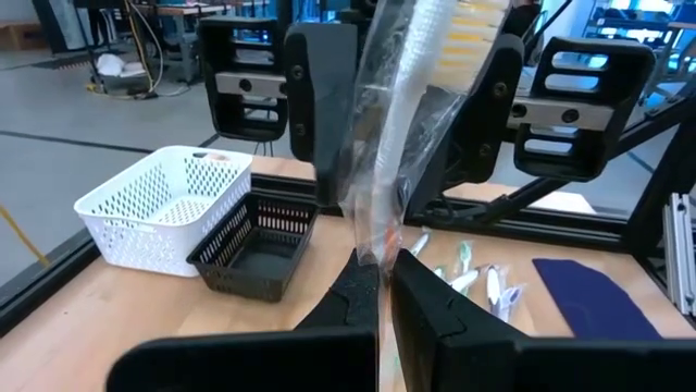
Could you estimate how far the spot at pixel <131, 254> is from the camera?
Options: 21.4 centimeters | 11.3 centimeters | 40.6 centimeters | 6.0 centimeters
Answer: 40.6 centimeters
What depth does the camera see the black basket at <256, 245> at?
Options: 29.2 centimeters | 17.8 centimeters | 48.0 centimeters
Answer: 48.0 centimeters
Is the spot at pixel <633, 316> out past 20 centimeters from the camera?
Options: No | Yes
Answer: Yes
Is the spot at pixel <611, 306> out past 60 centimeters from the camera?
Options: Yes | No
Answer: No
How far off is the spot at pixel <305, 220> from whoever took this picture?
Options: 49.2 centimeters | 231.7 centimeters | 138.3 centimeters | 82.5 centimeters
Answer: 49.2 centimeters
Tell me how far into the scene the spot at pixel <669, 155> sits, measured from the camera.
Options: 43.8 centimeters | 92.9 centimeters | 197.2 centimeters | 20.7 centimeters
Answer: 43.8 centimeters
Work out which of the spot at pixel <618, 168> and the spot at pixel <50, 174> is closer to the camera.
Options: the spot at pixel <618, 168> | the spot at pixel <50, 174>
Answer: the spot at pixel <50, 174>
